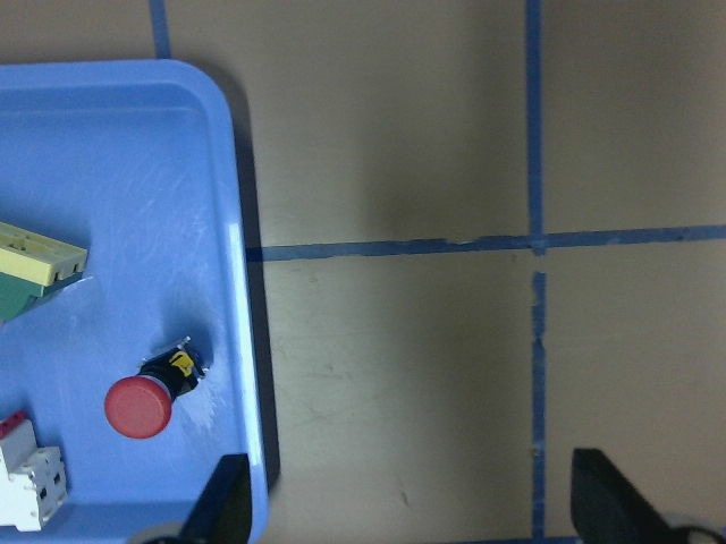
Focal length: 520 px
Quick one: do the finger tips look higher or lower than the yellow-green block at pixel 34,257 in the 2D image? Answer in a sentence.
In the 2D image, the finger tips appear lower than the yellow-green block at pixel 34,257.
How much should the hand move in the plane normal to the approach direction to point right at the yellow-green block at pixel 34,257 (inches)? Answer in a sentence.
In the gripper's frame, pointing the fingers straight at the yellow-green block at pixel 34,257 calls for a shift of 8.4 in to the left and 2.0 in up.
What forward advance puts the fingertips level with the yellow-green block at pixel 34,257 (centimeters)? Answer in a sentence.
The along-axis distance from the fingertips to the yellow-green block at pixel 34,257 works out to 16.3 cm.
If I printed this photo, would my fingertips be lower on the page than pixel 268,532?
No.
